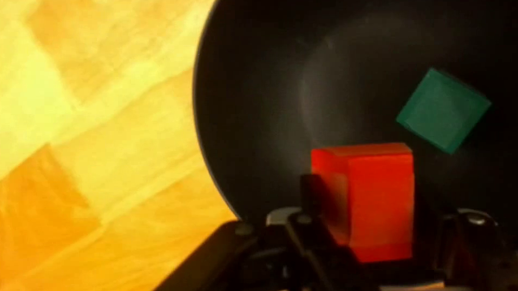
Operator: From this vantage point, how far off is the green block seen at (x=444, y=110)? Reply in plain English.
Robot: The camera sees the green block seen at (x=444, y=110) at a depth of 19.6 centimeters.
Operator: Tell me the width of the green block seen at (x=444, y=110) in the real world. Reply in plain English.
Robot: The green block seen at (x=444, y=110) is roughly 3.4 centimeters across.
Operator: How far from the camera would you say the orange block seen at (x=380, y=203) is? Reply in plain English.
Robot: In camera coordinates, the orange block seen at (x=380, y=203) has a depth of 13.9 centimeters.
